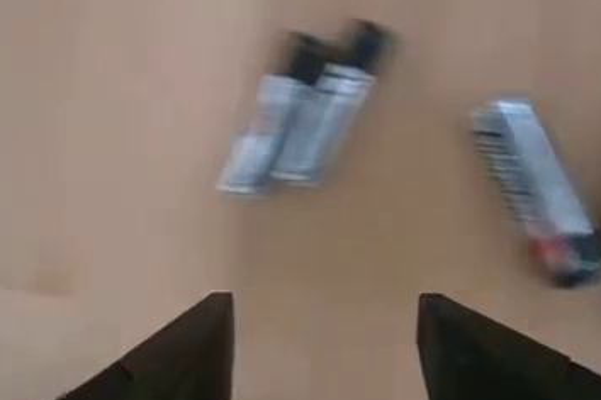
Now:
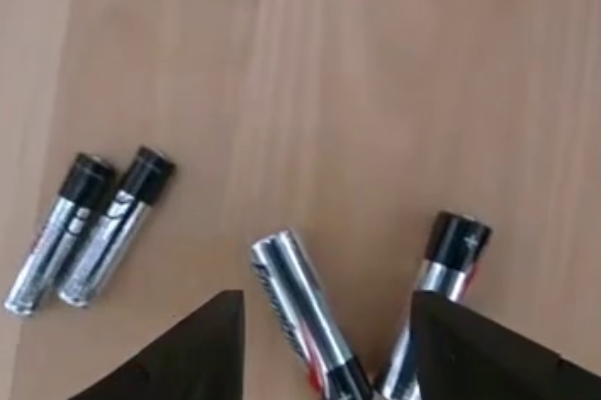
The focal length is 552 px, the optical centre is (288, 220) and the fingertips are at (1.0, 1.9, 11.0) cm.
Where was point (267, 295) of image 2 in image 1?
[487, 163]
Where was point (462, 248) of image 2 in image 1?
out of view
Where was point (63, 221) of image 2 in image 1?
[274, 100]
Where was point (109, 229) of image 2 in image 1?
[326, 104]
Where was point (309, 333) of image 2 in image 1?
[535, 199]
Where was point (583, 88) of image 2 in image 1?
out of view
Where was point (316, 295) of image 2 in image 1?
[546, 160]
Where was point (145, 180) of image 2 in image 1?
[363, 53]
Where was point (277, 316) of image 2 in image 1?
[498, 184]
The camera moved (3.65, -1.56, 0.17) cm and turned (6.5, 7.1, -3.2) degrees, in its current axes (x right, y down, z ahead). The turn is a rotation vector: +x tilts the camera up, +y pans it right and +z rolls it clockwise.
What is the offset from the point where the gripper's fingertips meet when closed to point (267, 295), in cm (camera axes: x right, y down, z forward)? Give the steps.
Match in image 1: (487, 163)
Lens distortion: small
Without the rotation = (487, 163) rotated by (-6.5, -7.1, 3.2) degrees = (413, 236)
Shift in x = 413 - 267 = 146 px
Pixels from centre = 413 - 288 = 125 px
Depth = (focal length * move right - pixels from centre * move ahead) / shift = (552 * 3.65 - 125 * 0.17) / 146 = (2014.8 - 21.25) / 146 = 1993.55 / 146 = 13.7 cm
Right of the camera = (x - centre x) * depth / focal length = (267 - 288) * 13.7 / 552 = -0.5 cm
Down from the camera = (y - centre y) * depth / focal length = (295 - 220) * 13.7 / 552 = 1.9 cm
Offset = (right, down, depth) - fingertips = (-0.5, 1.9, 13.7) - (1.0, 1.9, 11.0) = (-1.5, 0.0, 2.7) cm
Is that point where the fingertips would close? no
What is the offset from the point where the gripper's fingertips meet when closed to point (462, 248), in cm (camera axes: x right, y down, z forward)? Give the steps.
Match in image 1: out of view, so can't triangulate
Depth ~ 13.4 cm
Right of the camera = (x - centre x) * depth / focal length = (462 - 288) * 13.4 / 552 = 4.2 cm
Down from the camera = (y - centre y) * depth / focal length = (248 - 220) * 13.4 / 552 = 0.7 cm
Offset = (right, down, depth) - fingertips = (4.2, 0.7, 13.4) - (1.0, 1.9, 11.0) = (3.2, -1.2, 2.4) cm
Is that point where the fingertips would close? no
